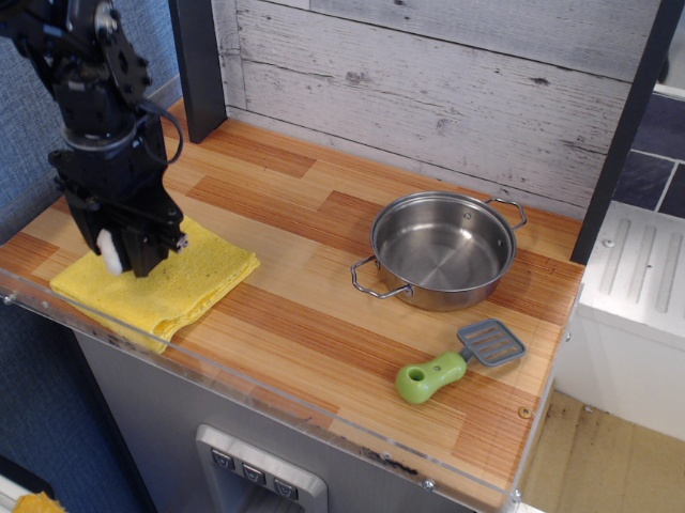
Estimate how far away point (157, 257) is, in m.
0.436
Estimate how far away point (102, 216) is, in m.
0.432
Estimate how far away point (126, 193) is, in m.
0.391
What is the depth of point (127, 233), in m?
0.399
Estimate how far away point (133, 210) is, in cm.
38.7
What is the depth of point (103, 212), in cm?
41.8
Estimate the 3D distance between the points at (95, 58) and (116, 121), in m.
0.045
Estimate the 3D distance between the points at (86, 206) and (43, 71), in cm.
10.2
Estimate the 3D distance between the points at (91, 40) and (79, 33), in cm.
1.2
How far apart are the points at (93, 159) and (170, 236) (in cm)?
6.3
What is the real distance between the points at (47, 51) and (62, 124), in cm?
5.8
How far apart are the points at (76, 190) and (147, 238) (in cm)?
5.9
